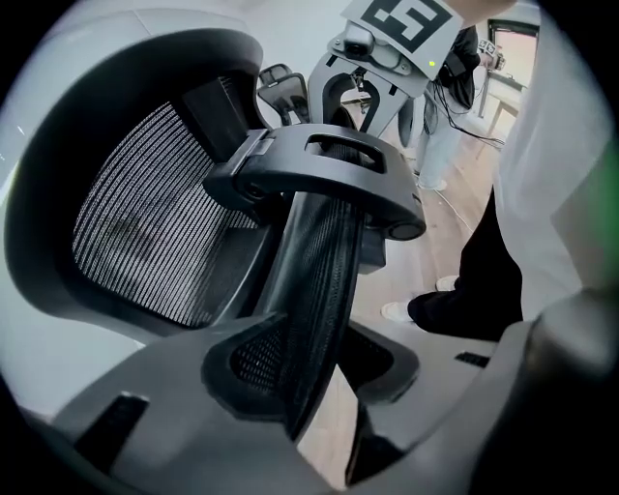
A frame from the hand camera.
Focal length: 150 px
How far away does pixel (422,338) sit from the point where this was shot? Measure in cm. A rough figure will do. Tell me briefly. From the viewpoint of this photo, pixel (422,338) is 57 cm away.
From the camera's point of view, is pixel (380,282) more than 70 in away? No.
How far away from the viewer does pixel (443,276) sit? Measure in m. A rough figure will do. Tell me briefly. Pixel (443,276) is at a depth of 0.67 m.
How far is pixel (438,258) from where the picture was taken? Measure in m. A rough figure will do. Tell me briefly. Along the camera's viewing axis, pixel (438,258) is 0.71 m out.
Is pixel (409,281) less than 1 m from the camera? Yes.
